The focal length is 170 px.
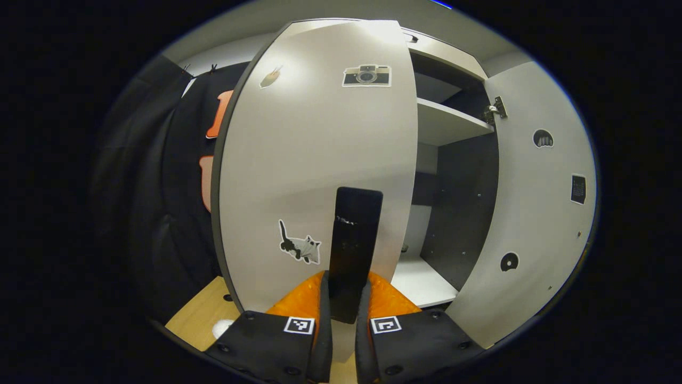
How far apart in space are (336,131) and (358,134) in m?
0.016

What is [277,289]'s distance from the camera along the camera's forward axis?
0.442 feet

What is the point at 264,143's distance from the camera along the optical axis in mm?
119

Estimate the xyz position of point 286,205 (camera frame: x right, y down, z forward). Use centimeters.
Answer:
(-4.0, 0.9, 12.4)

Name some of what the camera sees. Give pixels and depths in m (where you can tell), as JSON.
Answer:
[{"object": "cat sticker", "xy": [300, 246], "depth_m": 0.127}, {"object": "pale shelf", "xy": [450, 125]}]

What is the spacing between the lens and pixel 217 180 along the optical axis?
0.123m

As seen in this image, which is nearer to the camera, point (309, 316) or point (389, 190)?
point (309, 316)

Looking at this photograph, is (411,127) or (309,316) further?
(411,127)

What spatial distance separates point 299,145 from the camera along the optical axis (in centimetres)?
11.7

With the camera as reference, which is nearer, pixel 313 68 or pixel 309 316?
pixel 309 316

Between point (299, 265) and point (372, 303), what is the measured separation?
77 millimetres

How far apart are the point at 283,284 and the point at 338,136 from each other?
0.154m

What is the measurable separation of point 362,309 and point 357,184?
90 mm

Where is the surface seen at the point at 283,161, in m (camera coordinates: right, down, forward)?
(-0.043, -0.028, 0.119)

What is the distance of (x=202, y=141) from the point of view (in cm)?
27.3

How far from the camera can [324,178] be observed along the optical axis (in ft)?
0.392

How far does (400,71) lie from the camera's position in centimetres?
10.7

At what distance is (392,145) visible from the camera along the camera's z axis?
11.4cm
